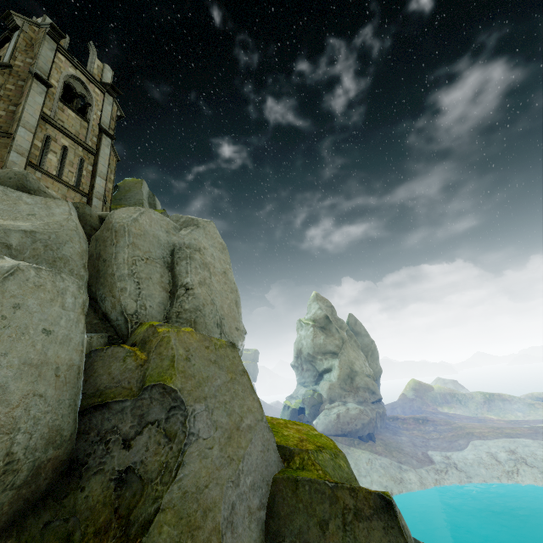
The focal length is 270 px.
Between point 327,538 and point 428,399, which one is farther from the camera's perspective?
point 428,399

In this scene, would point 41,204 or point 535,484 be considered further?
point 535,484

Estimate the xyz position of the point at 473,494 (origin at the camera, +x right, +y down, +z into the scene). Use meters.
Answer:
(23.77, 26.28, 32.03)

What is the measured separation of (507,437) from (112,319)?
5315cm

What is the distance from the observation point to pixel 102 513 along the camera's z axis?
620cm

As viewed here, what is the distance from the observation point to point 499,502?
30516 millimetres

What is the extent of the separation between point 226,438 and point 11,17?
85.3 ft

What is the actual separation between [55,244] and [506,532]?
1691 inches

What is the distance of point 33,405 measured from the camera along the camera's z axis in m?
6.05

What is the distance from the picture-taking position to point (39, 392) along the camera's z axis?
20.4 feet

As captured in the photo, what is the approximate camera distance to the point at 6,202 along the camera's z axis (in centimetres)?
998

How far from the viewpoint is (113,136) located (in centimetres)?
1911

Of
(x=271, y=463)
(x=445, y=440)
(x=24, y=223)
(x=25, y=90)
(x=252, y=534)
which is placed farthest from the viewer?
(x=445, y=440)

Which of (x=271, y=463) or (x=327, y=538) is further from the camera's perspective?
(x=271, y=463)

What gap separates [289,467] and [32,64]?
24.6 metres

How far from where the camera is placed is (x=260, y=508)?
7.37 m

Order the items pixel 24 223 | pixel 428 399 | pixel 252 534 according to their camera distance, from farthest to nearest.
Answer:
pixel 428 399 > pixel 24 223 > pixel 252 534

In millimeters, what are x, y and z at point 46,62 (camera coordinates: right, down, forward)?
(-13729, -12746, 16547)

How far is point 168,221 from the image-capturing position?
50.1 feet

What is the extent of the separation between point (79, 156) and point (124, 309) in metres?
12.3

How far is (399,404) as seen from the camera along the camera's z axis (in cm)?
6488

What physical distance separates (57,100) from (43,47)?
3418 mm

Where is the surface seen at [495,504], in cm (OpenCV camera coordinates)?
(2501, 2606, 3038)
